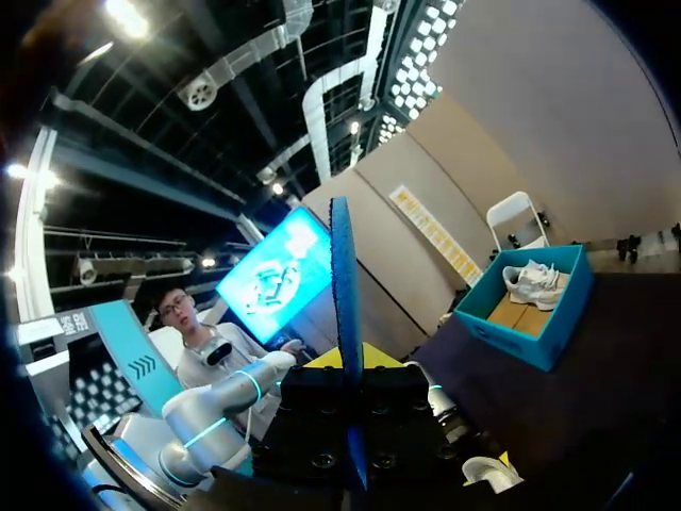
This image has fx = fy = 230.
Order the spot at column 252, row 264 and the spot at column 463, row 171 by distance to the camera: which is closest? spot at column 252, row 264
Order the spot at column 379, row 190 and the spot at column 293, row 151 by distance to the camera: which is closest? spot at column 379, row 190
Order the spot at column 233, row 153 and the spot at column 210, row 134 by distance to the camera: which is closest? spot at column 210, row 134
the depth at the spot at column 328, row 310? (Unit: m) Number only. 2.03
